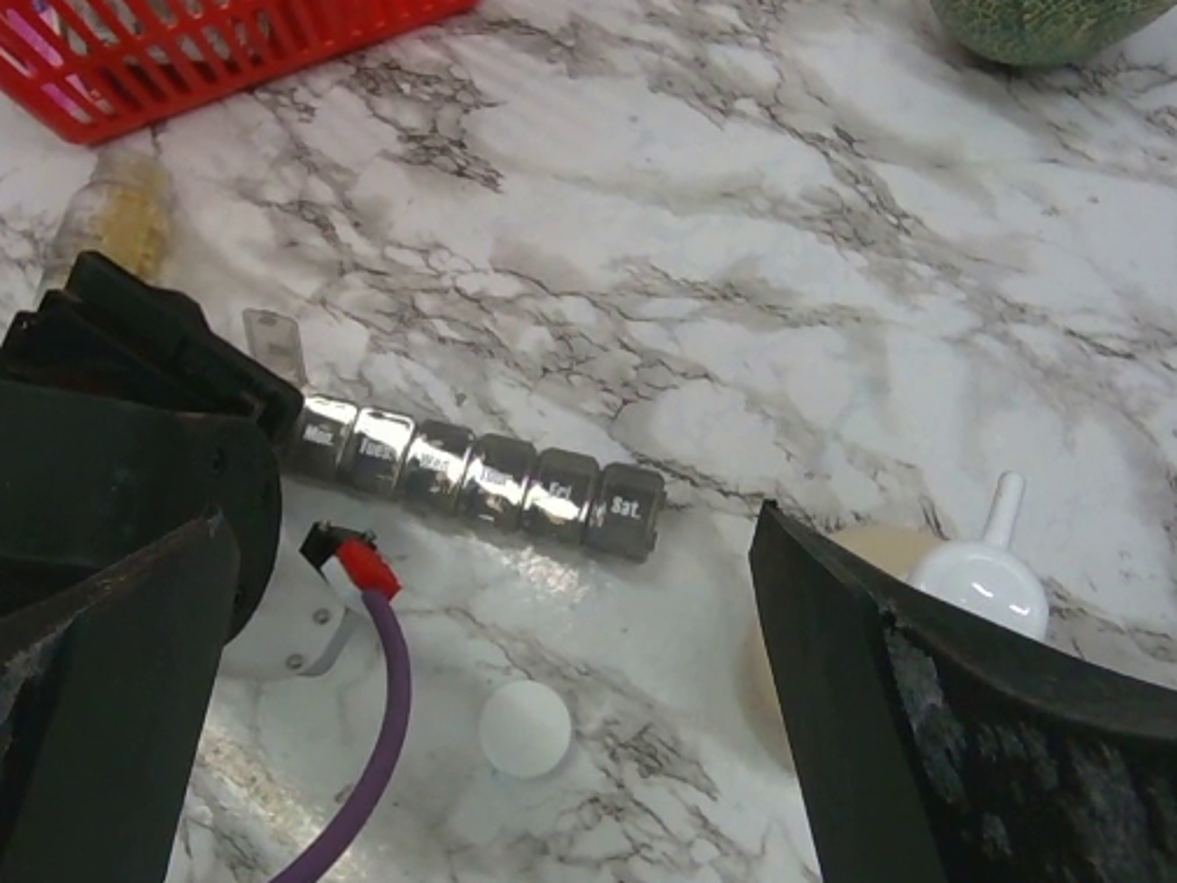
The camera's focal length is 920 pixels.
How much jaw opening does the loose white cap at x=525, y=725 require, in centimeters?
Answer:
Looks like 3.9 cm.
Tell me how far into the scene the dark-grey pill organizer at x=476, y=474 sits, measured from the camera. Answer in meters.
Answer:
Its depth is about 0.401 m.
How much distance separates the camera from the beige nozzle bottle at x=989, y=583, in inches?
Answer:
7.8 in or so.
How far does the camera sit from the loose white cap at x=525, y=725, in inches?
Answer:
Around 15.0 in.
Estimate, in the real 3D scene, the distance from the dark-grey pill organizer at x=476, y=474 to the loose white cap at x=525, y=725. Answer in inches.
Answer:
Roughly 4.2 in.
